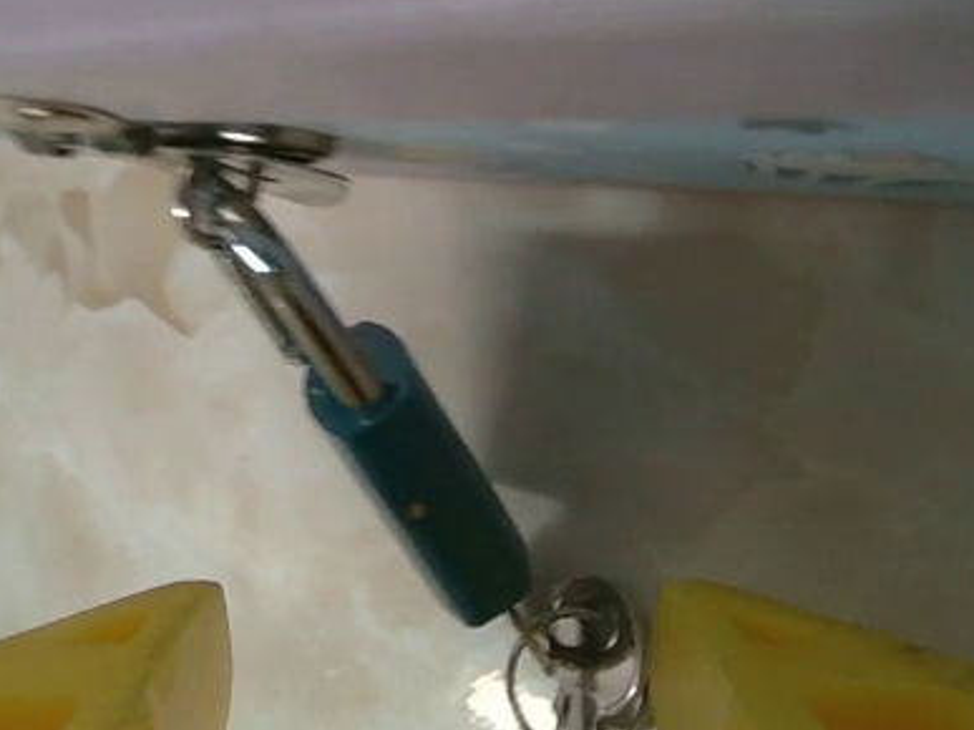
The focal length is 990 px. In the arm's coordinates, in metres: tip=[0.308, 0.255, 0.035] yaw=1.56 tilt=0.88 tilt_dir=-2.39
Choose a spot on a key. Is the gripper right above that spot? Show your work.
Key: at (580, 653)
Where the gripper would land: (479, 620)
Error right in the image ≈ 0.002 m
Error up in the image ≈ -0.006 m
Image right, in the arm's axes = (cos(yaw), sin(yaw)) = (cos(1.56), sin(1.56)) = (0.011, 1.000)
Image up, in the arm's axes = (-sin(yaw), cos(yaw)) = (-1.000, 0.011)
Move = error right × image right + error up × image up = 0.002 × (0.011, 1.000) + (-0.006) × (-1.000, 0.011) = (0.006, 0.002) m
Target = tip + move = (0.308, 0.255) + (0.006, 0.002) = (0.314, 0.257) m
Distance to move = √(0.006² + 0.002²) = 0.006 m
Lined up (within 0.02 m)? 0.006 < 0.02, so yes
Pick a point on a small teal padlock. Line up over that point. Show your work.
Small teal padlock: at (416, 487)
Where the gripper would land: (479, 620)
Error right in the image ≈ 0.001 m
Error up in the image ≈ 0.014 m
Image right, in the arm's axes = (cos(yaw), sin(yaw)) = (cos(1.56), sin(1.56)) = (0.011, 1.000)
Image up, in the arm's axes = (-sin(yaw), cos(yaw)) = (-1.000, 0.011)
Move = error right × image right + error up × image up = 0.001 × (0.011, 1.000) + 0.014 × (-1.000, 0.011) = (-0.014, 0.001) m
Target = tip + move = (0.308, 0.255) + (-0.014, 0.001) = (0.294, 0.256) m
Distance to move = √((-0.014)² + 0.001²) = 0.014 m
Lined up already (within 0.02 m)? 0.014 < 0.02, so yes
